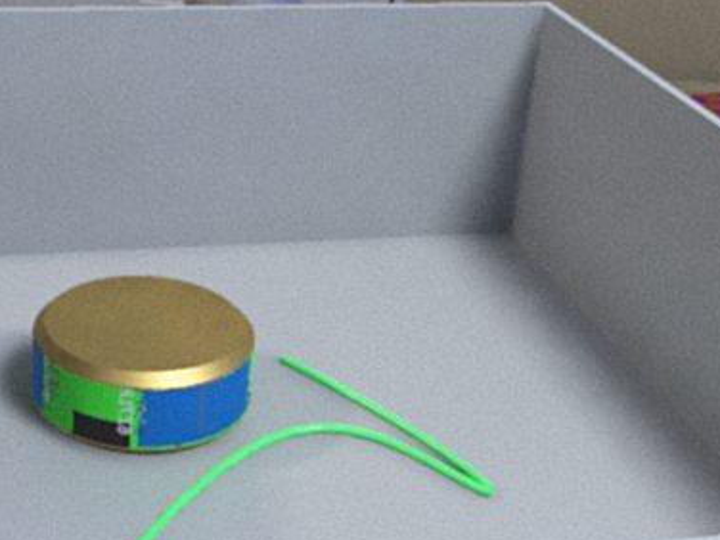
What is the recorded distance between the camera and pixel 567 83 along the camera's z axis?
27.74 inches

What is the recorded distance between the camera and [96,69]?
2.179ft

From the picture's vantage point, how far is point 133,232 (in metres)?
0.706

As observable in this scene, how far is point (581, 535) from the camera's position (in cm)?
54.6

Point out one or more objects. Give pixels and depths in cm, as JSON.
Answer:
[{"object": "can", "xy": [142, 364], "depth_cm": 54.7}]

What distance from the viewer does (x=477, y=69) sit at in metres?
0.726

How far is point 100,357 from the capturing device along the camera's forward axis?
548mm
